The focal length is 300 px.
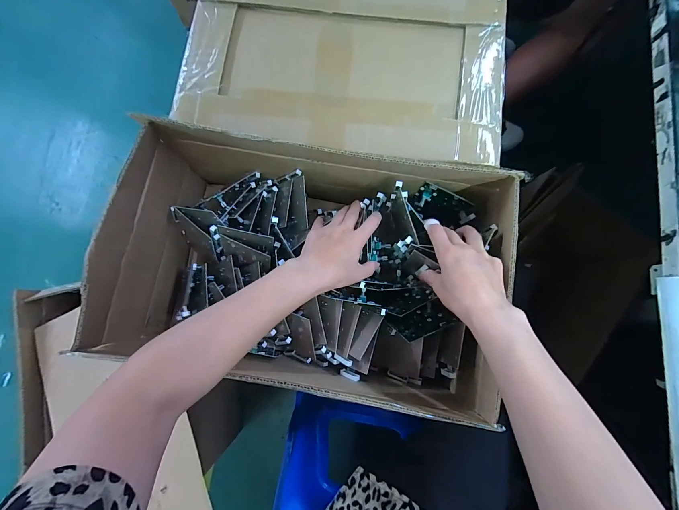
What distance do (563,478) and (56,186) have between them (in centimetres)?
160.3

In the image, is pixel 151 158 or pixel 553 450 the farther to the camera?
pixel 151 158

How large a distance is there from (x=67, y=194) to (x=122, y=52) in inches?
31.17

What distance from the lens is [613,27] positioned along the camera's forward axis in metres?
0.58

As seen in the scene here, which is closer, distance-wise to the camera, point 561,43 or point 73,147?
point 561,43

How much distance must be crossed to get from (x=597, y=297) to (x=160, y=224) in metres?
0.85

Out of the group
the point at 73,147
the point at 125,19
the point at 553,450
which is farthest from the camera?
the point at 125,19

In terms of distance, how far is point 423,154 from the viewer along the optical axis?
45.1 cm

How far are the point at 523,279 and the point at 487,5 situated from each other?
0.62 metres

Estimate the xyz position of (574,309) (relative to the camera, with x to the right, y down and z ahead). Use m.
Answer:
(0.532, 0.124, 0.687)

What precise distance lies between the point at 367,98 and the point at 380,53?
77 millimetres

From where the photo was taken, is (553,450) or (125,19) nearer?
(553,450)

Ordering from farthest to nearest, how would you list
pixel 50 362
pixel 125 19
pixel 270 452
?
pixel 125 19
pixel 270 452
pixel 50 362

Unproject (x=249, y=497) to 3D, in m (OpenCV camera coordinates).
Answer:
(-0.287, 0.771, 0.965)

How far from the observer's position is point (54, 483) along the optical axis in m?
0.18

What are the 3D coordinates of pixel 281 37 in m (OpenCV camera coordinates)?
(-0.094, -0.349, 0.487)

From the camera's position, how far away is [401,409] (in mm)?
328

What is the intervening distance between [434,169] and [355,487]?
0.44 meters

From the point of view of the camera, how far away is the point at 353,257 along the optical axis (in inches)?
14.68

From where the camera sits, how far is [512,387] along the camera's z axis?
260mm

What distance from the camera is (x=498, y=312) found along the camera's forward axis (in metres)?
0.29

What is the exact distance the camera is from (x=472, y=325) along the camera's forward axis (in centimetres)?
29.9

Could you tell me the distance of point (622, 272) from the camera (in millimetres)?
593
